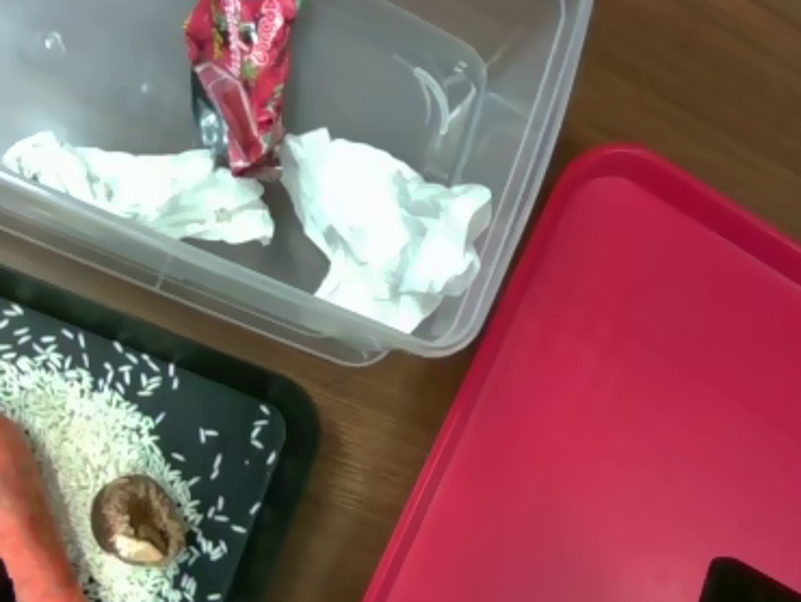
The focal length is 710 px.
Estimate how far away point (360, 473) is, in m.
0.350
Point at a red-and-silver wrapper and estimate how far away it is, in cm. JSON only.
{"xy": [245, 53], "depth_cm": 34.3}
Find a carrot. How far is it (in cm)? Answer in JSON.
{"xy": [16, 527], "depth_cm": 28.1}
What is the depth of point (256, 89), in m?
0.339
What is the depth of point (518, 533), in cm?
36.3
